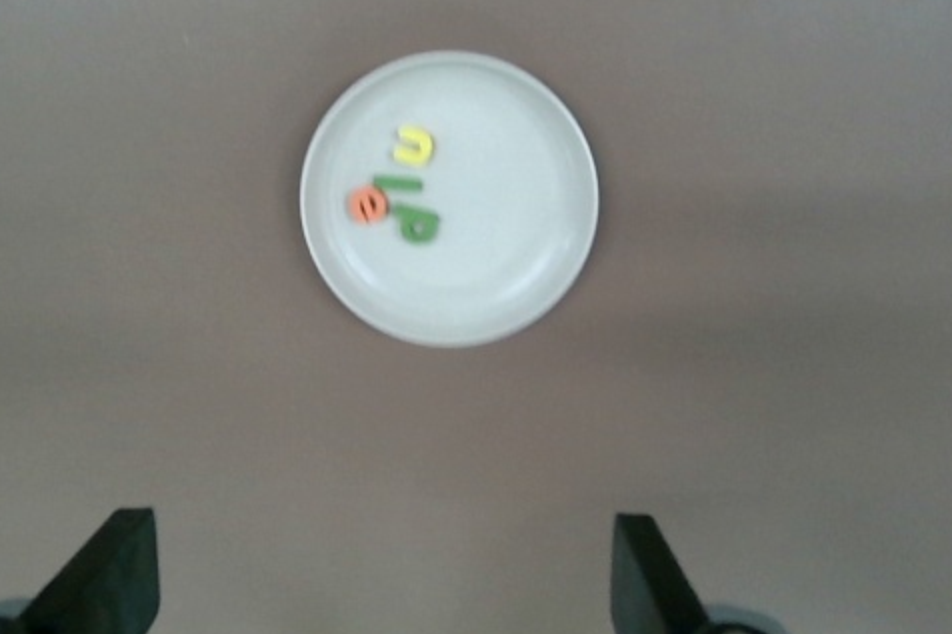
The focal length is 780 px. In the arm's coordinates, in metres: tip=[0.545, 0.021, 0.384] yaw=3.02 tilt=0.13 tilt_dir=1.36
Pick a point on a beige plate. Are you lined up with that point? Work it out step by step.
Beige plate: pixel (449, 199)
Where the gripper would land: (427, 201)
Offset right in the image: about 0.015 m
Offset up in the image: about 0.002 m
Image right, in the arm's axes = (cos(yaw), sin(yaw)) = (cos(3.02), sin(3.02)) = (-0.993, 0.121)
Image up, in the arm's axes = (-sin(yaw), cos(yaw)) = (-0.121, -0.993)
Move = offset right * image right + offset up * image up = 0.015 * (-0.993, 0.121) + 0.002 * (-0.121, -0.993) = (-0.015, 0.000) m
Goal = tip + move = (0.545, 0.021) + (-0.015, 0.000) = (0.530, 0.021) m
Length of the move = sqrt((-0.015)^2 + 0.000^2) = 0.015 m
Lined up (within 0.02 m)? 0.015 < 0.02, so yes
